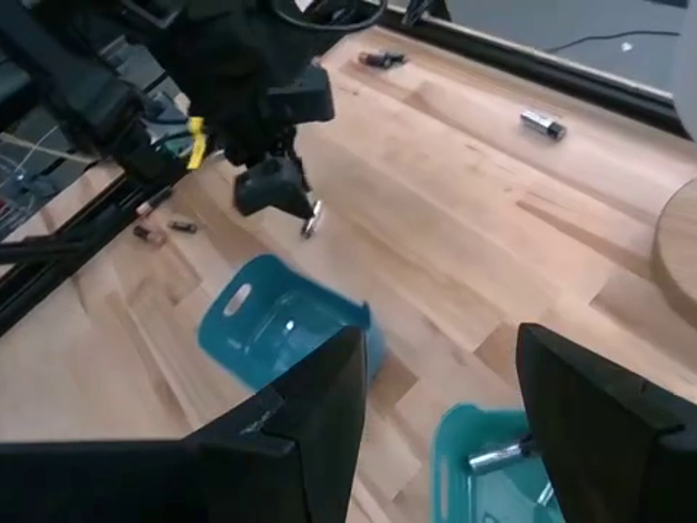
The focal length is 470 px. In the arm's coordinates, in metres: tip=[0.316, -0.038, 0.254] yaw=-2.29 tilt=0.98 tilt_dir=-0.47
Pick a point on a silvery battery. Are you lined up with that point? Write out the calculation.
Silvery battery: pixel (500, 455)
Spot straight below the gripper: (553, 490)
Gap right in the picture ≈ -0.031 m
Gap up in the picture ≈ 0.022 m
Picture right, in the arm's axes = (cos(yaw), sin(yaw)) = (cos(-2.29), sin(-2.29)) = (-0.659, -0.752)
Picture up, in the arm's axes = (-sin(yaw), cos(yaw)) = (0.752, -0.659)
Move = gap right * picture right + gap up * picture up = -0.031 * (-0.659, -0.752) + 0.022 * (0.752, -0.659) = (0.037, 0.009) m
New position = tip + move = (0.316, -0.038) + (0.037, 0.009) = (0.353, -0.029) m
Length of the move = sqrt(0.037^2 + 0.009^2) = 0.038 m
Lined up (within 0.02 m)? 0.038 >= 0.02, so no
